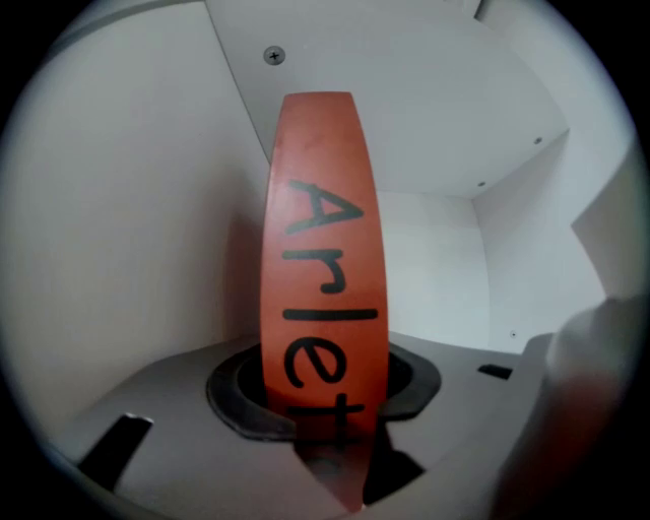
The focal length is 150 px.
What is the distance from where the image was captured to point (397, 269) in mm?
207

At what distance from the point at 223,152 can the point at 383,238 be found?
208mm

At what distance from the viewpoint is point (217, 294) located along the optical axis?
0.072m

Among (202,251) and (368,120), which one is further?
(368,120)

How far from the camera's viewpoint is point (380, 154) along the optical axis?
0.161 meters

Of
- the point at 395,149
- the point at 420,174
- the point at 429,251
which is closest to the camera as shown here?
the point at 395,149

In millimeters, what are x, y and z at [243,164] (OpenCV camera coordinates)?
(-63, -72, 99)

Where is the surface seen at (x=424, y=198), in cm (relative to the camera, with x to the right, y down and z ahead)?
(17.4, -10.4, 23.1)

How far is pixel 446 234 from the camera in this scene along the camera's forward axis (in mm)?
220

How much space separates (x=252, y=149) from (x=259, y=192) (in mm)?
41

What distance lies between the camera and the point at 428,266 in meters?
0.210

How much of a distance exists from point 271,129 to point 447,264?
30.1cm

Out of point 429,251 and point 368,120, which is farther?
point 429,251

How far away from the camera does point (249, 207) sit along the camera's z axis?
0.385 ft

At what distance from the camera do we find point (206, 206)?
0.211 ft

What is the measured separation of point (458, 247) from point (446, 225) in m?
0.044

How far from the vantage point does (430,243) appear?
216 mm

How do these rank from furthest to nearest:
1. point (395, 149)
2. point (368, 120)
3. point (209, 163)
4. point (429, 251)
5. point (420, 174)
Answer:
1. point (429, 251)
2. point (420, 174)
3. point (395, 149)
4. point (368, 120)
5. point (209, 163)

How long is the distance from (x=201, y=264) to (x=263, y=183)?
0.122 metres

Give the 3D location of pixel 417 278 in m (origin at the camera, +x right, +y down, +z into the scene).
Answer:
(0.139, 0.032, 0.206)

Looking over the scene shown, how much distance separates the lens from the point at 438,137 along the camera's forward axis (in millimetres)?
123

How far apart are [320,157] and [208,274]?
78 mm

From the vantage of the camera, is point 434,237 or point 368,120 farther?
point 434,237
